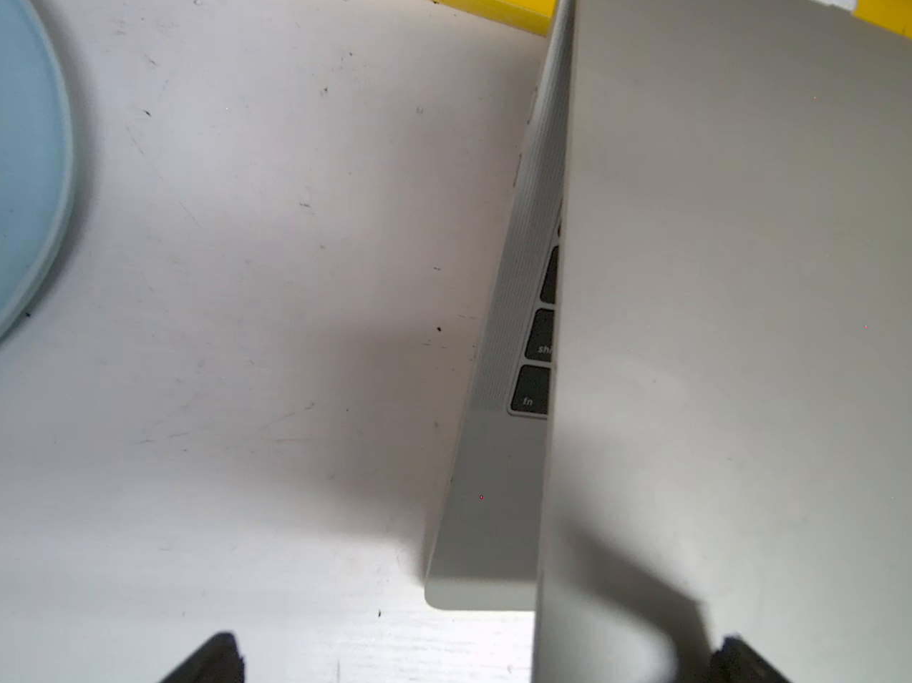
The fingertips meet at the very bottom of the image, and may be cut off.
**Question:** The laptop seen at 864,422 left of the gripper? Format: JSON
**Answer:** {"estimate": false}

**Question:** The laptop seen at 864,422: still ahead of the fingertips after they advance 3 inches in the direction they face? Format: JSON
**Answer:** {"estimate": false}

